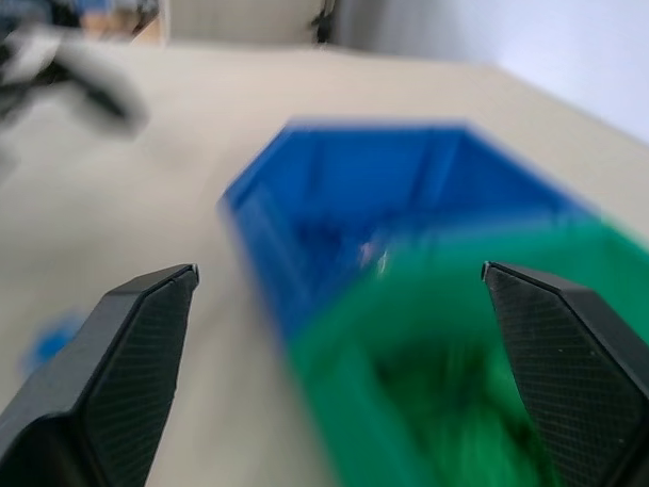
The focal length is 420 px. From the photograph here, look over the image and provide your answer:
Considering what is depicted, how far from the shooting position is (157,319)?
0.253 ft

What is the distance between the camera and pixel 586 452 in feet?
0.217

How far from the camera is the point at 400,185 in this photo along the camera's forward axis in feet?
1.014

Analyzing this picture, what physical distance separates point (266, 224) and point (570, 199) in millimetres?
171

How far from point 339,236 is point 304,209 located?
0.030 m

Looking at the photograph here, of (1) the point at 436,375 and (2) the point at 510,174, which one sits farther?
(2) the point at 510,174

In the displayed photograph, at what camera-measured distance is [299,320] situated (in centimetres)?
18.2

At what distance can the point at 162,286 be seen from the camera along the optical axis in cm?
8.3

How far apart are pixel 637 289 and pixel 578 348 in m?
0.180

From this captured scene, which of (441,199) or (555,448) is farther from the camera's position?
(441,199)

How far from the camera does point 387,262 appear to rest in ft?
0.547

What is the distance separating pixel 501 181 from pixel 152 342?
261 mm

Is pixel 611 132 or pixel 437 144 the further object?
pixel 611 132

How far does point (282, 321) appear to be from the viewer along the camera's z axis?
7.53 inches

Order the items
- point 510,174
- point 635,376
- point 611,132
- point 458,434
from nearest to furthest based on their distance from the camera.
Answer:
point 635,376, point 458,434, point 510,174, point 611,132

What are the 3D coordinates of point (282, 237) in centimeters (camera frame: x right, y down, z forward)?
(-2.2, -0.4, 22.1)

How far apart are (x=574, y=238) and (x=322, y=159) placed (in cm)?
14.8

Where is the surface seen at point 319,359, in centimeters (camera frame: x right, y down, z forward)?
(-0.2, 4.7, 17.1)

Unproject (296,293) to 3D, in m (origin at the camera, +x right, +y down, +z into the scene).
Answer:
(-0.013, 0.022, 0.192)

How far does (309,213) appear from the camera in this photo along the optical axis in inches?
11.17

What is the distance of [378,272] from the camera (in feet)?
0.542

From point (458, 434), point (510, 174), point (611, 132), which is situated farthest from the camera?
point (611, 132)

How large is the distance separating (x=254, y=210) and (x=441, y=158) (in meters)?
0.150
